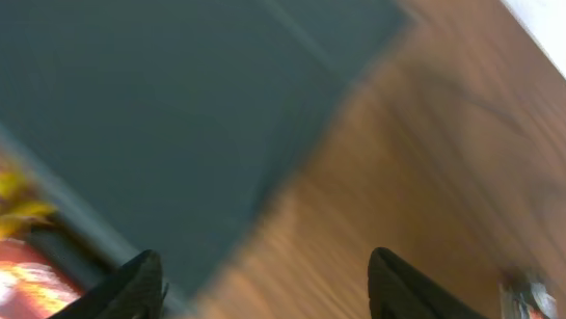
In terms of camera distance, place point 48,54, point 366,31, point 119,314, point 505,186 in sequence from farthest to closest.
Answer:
point 505,186
point 366,31
point 48,54
point 119,314

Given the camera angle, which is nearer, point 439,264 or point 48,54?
point 48,54

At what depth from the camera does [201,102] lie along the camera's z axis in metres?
0.199

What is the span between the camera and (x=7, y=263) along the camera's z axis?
13.0cm

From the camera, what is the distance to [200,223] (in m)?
0.158

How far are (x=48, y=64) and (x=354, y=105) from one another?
0.188m

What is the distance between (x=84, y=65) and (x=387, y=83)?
0.656 feet

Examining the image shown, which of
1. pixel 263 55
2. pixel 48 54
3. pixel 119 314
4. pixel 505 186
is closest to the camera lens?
pixel 119 314

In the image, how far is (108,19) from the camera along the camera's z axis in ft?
0.539

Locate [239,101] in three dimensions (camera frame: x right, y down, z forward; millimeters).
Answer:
(-29, -38, 220)

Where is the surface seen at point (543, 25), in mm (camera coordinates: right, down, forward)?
(213, -110, 287)

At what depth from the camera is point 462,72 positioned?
271 mm

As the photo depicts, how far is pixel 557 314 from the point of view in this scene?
0.282 meters

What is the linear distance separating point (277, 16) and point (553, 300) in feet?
1.007

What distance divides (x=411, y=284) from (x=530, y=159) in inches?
10.74

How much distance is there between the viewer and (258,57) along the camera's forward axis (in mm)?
229

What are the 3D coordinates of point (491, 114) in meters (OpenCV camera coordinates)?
(0.165, -0.036, 0.276)

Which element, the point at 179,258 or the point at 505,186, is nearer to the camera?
the point at 179,258

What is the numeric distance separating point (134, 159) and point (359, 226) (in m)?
0.161

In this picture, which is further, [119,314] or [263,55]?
[263,55]

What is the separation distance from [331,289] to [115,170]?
16.5cm

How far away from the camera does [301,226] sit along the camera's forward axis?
233 mm

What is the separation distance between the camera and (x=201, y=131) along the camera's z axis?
0.188m
